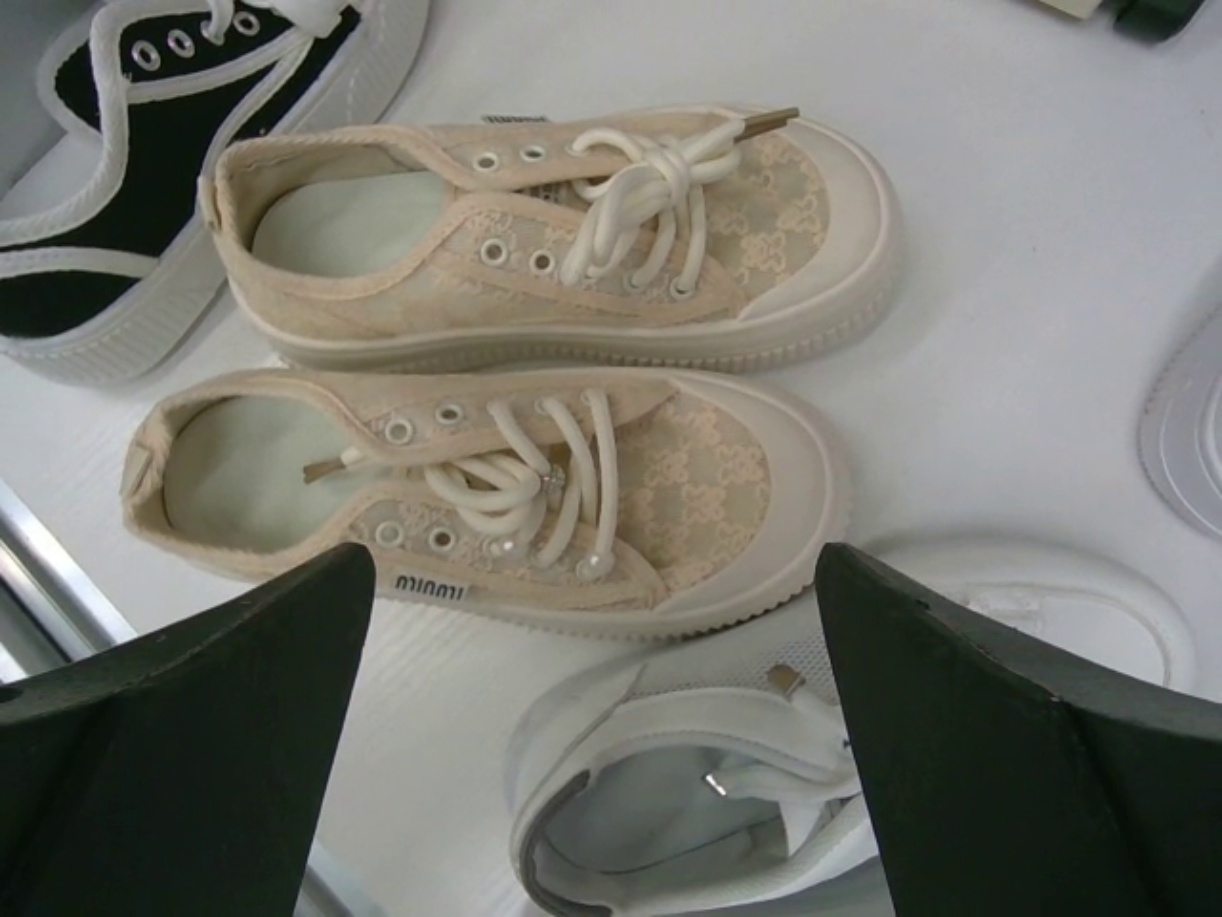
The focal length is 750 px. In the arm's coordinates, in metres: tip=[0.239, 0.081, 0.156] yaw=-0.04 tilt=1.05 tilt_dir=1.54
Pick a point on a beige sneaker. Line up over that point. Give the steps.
Beige sneaker: pixel (579, 501)
Where the gripper would land: (600, 577)
Gap right in the image ≈ -0.007 m
Gap up in the image ≈ 0.023 m
Image right, in the arm's axes = (cos(yaw), sin(yaw)) = (cos(-0.04), sin(-0.04)) = (0.999, -0.040)
Image up, in the arm's axes = (-sin(yaw), cos(yaw)) = (0.040, 0.999)
Move = gap right * image right + gap up * image up = -0.007 * (0.999, -0.040) + 0.023 * (0.040, 0.999) = (-0.006, 0.023) m
New position = tip + move = (0.239, 0.081) + (-0.006, 0.023) = (0.233, 0.104) m
Distance to move = sqrt((-0.006)^2 + 0.023^2) = 0.024 m
Lined up already (within 0.02 m)? 0.024 >= 0.02, so no
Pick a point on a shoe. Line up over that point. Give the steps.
Shoe: pixel (149, 85)
Where the gripper would land: (600, 577)
Gap right in the image ≈ -0.154 m
Gap up in the image ≈ 0.162 m
Image right, in the arm's axes = (cos(yaw), sin(yaw)) = (cos(-0.04), sin(-0.04)) = (0.999, -0.040)
Image up, in the arm's axes = (-sin(yaw), cos(yaw)) = (0.040, 0.999)
Move = gap right * image right + gap up * image up = -0.154 * (0.999, -0.040) + 0.162 * (0.040, 0.999) = (-0.147, 0.168) m
New position = tip + move = (0.239, 0.081) + (-0.147, 0.168) = (0.092, 0.249) m
Distance to move = sqrt((-0.147)^2 + 0.168^2) = 0.223 m
Lined up already (within 0.02 m)? 0.223 >= 0.02, so no
